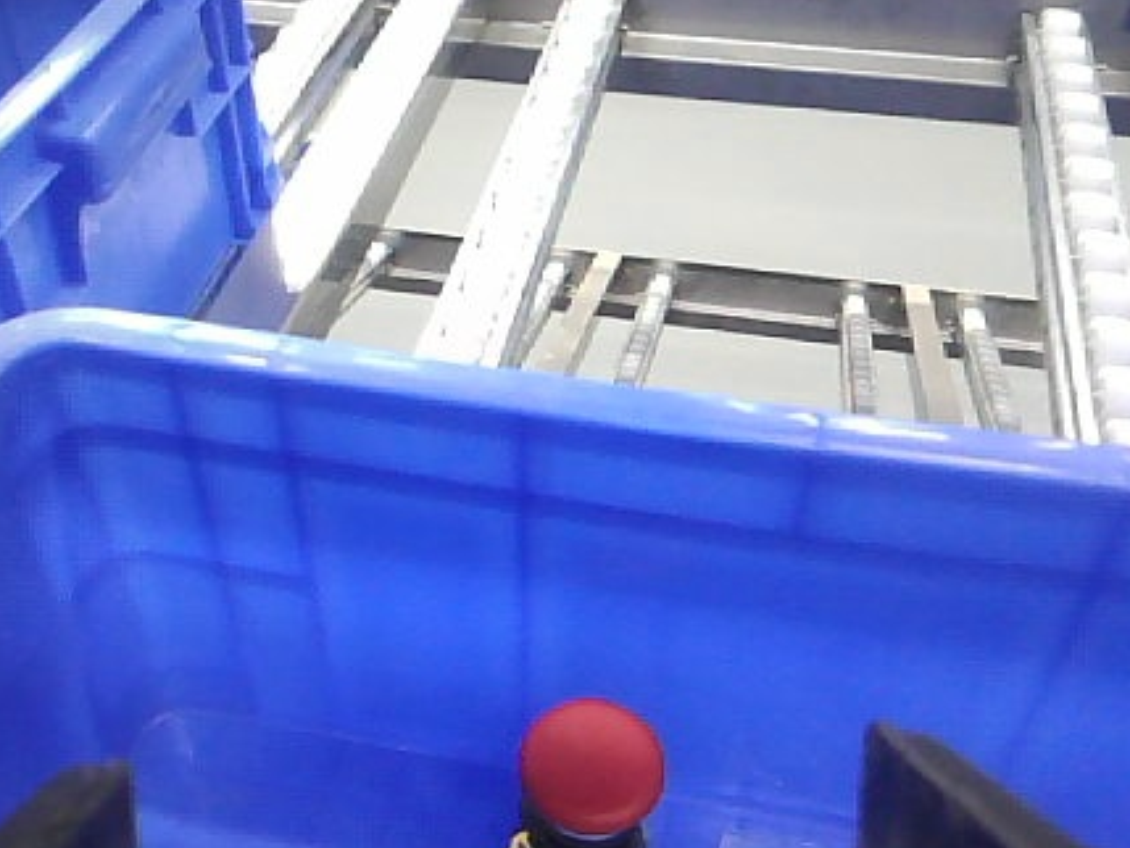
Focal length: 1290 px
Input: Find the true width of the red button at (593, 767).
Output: 1.4 in
